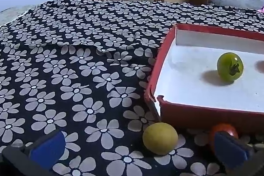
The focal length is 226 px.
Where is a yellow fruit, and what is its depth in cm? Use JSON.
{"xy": [160, 138], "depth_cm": 16.5}
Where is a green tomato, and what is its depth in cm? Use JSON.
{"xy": [230, 67], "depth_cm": 24.6}
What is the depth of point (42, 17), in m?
0.537
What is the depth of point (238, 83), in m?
0.258
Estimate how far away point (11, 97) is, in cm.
23.6
